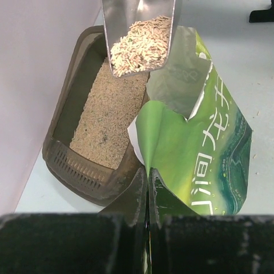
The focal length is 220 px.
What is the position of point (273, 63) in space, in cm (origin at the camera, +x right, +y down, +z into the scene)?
(24.5, -13.2, 38.4)

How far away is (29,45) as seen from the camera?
54.1cm

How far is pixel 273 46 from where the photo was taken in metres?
0.39

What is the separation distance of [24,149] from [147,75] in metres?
0.39

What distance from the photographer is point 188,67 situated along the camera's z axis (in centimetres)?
19.8

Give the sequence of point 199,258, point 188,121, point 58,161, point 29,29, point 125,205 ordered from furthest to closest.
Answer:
point 29,29 → point 58,161 → point 188,121 → point 125,205 → point 199,258

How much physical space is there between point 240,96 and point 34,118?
20.09 inches

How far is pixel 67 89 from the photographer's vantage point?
1.692 ft

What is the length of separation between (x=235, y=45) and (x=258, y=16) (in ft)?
0.21

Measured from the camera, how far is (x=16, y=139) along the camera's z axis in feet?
1.94

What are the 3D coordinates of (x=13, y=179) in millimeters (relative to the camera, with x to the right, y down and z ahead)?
(-334, 115, 620)

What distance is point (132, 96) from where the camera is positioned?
0.51 m

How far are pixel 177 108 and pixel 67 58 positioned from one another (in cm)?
53.1

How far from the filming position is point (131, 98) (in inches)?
20.07

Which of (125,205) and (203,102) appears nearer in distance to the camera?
(125,205)

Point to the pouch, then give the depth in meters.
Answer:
(189, 154), 0.184 meters

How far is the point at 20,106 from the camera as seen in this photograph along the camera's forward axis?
0.57 m

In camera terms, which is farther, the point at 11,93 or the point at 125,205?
the point at 11,93
